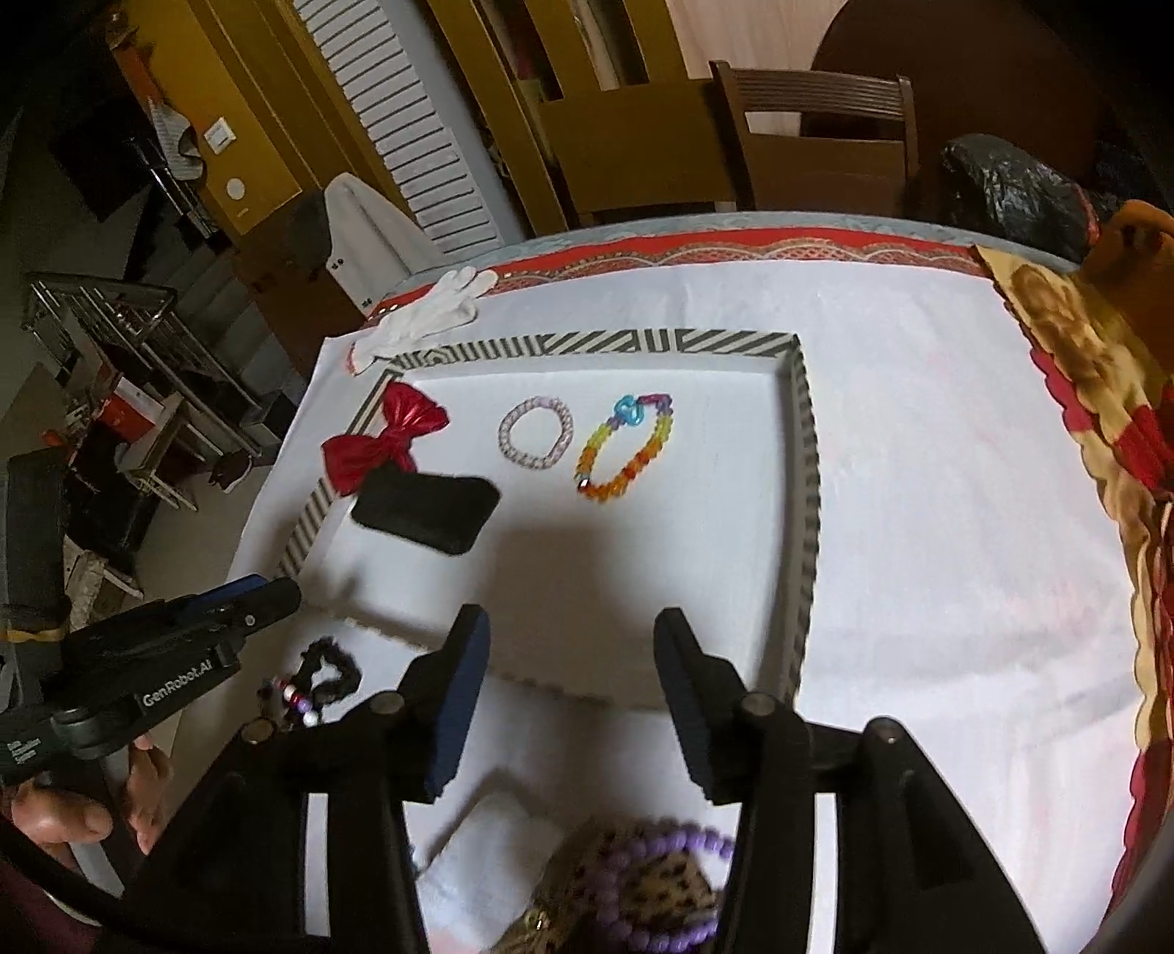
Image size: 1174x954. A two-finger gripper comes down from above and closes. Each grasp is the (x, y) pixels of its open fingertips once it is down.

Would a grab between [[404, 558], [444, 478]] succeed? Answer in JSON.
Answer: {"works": true}

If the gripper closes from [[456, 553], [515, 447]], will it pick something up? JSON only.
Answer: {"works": false, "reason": "off_balance"}

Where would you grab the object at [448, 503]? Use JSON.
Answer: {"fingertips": [[401, 573], [445, 467]]}

